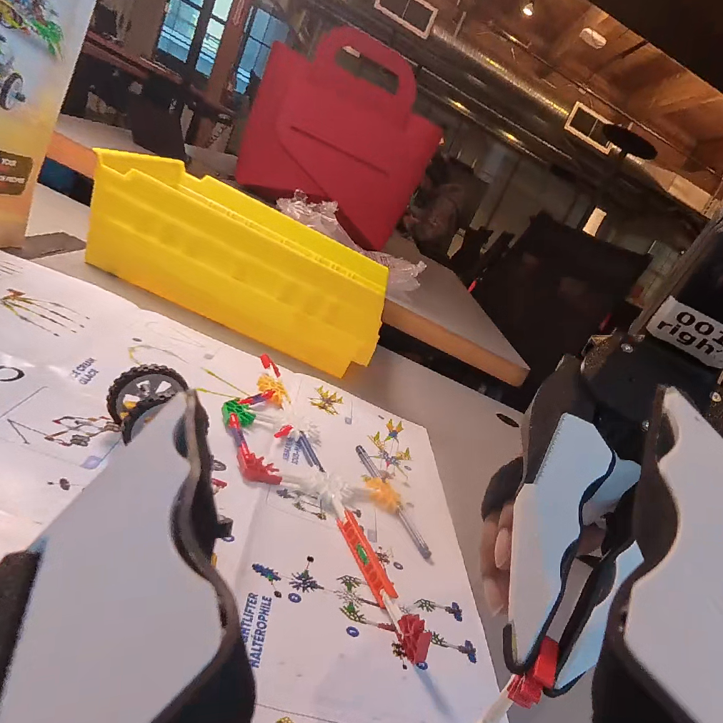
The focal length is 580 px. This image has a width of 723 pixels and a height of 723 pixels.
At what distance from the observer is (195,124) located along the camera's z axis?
15.376 feet

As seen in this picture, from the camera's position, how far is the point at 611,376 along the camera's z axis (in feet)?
0.778

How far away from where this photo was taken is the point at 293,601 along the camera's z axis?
0.912 ft

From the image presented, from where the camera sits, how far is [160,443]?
113 millimetres

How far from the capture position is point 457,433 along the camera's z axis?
628 mm

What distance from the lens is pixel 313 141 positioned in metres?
1.139

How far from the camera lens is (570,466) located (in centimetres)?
20.8

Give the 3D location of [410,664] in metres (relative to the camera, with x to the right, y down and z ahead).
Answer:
(0.025, 0.152, 0.266)

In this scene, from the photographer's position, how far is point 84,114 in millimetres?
3618

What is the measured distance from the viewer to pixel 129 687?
65mm
